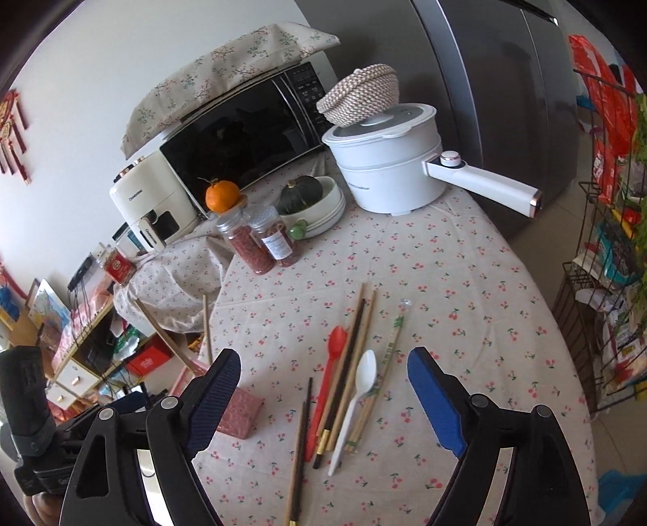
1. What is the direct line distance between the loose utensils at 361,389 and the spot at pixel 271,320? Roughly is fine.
8 inches.
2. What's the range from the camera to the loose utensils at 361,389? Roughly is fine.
11 inches.
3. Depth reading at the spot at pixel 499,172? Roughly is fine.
18 inches.
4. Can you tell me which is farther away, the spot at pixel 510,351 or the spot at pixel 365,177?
The spot at pixel 365,177.
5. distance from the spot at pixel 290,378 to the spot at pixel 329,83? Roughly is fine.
27 inches.
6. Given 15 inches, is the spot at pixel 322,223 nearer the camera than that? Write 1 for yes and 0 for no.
0
